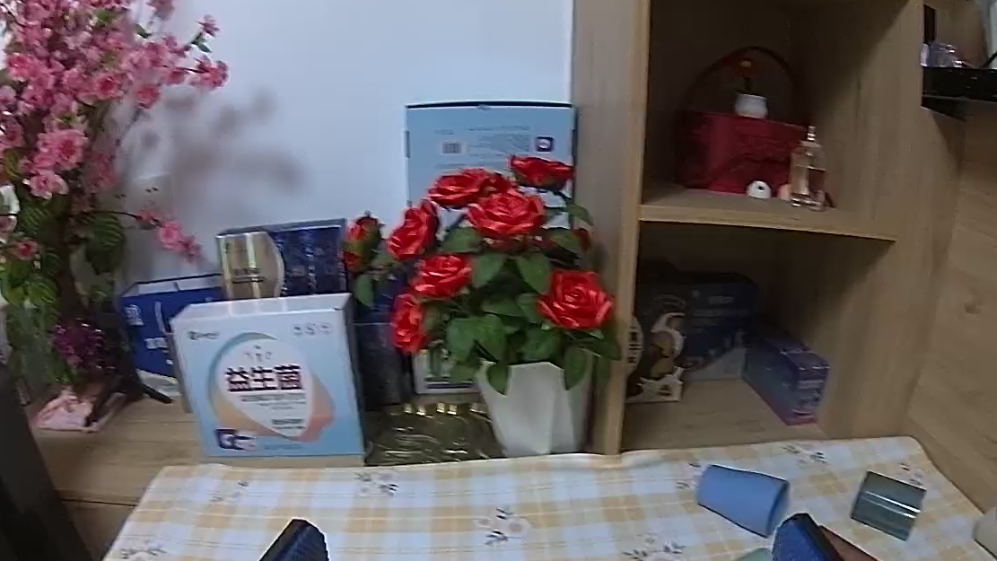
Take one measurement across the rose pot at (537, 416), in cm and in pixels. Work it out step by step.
Real size ≈ 13.4 cm
Opposite edges: (488, 411), (588, 407)
Size in pixels = √((588 - 488)² + (411 - 407)²) = 100 px
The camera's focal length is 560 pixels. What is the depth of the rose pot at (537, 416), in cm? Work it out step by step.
Depth = focal length · real size / size in pixels = 560 · 13.4 / 100 = 75.0 cm
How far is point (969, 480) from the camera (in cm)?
65.6
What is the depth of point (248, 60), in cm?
77.6
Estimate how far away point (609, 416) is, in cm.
72.7
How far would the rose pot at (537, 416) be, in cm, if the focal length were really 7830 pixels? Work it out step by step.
Depth = focal length · real size / size in pixels = 7830 · 13.4 / 100 = 1049.2 cm
